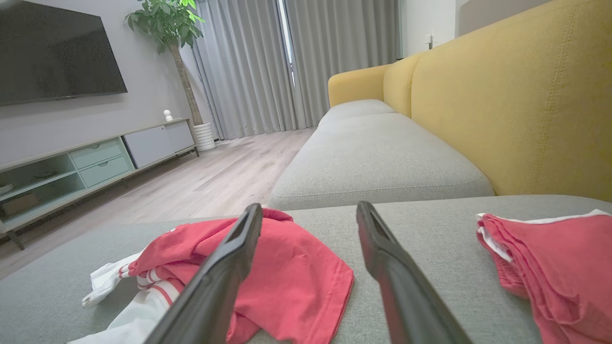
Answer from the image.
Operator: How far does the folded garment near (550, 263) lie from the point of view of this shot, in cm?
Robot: 17.0
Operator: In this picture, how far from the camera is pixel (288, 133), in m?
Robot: 3.569
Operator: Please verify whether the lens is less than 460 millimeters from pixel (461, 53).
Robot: no
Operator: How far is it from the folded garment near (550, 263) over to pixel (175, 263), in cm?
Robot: 34.5
